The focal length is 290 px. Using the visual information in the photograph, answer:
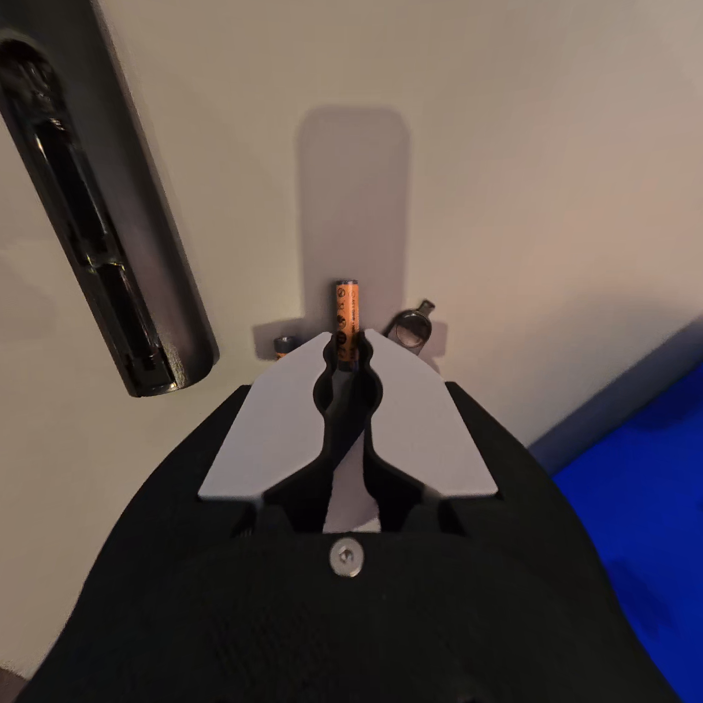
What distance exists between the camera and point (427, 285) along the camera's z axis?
142 mm

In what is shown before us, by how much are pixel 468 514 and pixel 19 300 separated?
206 millimetres

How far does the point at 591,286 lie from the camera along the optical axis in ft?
0.469

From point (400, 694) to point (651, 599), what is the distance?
12.9 cm

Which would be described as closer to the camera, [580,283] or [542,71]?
[542,71]

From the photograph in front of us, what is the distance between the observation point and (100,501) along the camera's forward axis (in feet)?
0.563

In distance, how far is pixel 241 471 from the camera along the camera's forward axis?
69mm

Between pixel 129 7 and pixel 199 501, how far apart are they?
17.7 cm

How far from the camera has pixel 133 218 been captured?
0.381 feet

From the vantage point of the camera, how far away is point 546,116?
12.3 centimetres

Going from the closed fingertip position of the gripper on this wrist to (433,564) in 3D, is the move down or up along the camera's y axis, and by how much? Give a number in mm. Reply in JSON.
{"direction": "down", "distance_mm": 42}

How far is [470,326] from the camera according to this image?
14.8 cm

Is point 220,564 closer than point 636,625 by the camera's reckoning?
Yes

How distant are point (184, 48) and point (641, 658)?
20.8 centimetres

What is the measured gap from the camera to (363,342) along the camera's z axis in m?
0.121

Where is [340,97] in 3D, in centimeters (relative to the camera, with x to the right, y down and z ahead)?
(-0.4, -10.4, 12.0)

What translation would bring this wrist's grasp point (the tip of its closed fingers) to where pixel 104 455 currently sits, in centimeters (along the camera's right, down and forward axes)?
(-13.5, 6.4, 1.8)

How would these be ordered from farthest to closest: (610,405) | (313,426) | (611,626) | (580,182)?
(610,405) → (580,182) → (313,426) → (611,626)

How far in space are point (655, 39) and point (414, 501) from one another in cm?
19.6

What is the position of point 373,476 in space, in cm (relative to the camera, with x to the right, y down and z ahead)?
(0.5, 3.1, 7.3)

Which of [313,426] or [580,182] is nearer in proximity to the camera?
[313,426]

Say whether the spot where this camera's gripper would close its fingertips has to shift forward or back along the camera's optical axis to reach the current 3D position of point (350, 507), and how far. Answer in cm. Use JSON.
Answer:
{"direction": "forward", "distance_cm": 3.1}

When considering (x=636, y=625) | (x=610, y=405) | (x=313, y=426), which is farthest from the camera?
(x=610, y=405)

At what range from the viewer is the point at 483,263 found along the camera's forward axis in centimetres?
13.9

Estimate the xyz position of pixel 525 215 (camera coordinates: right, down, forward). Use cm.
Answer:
(7.9, -6.2, 13.4)

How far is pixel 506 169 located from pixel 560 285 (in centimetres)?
6.0

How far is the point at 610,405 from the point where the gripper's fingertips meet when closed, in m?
0.147
